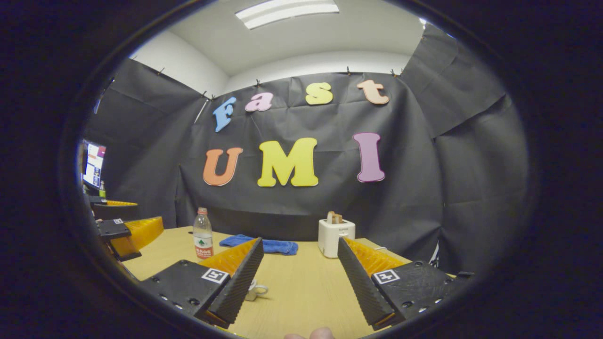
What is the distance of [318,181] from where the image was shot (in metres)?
0.775

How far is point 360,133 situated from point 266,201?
0.673 m

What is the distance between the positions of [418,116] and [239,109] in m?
1.319

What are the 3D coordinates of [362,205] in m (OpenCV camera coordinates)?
(0.303, 0.191, 0.708)

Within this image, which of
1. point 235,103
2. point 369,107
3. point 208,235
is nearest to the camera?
point 208,235

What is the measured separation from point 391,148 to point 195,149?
1.353 metres

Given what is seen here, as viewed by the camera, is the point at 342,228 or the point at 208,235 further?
the point at 342,228

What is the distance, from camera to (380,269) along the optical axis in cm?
7.5

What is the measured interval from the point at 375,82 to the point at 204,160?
4.701 feet

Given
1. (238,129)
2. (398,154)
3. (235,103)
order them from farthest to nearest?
(235,103)
(238,129)
(398,154)

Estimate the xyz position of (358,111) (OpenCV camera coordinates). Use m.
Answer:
(0.338, -0.425, 0.797)

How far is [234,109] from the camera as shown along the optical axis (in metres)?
1.033

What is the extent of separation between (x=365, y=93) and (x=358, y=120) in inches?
11.07

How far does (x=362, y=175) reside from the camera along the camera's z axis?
703mm

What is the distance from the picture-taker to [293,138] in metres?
0.863

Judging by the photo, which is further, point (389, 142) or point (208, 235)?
point (389, 142)

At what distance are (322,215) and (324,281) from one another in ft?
1.405

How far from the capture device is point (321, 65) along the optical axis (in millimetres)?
1448

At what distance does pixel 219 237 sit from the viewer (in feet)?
2.164

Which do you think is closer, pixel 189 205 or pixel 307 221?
pixel 307 221

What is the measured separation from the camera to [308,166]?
801mm

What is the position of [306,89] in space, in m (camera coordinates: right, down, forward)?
(0.029, -0.712, 0.953)

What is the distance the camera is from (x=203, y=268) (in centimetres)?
6.3
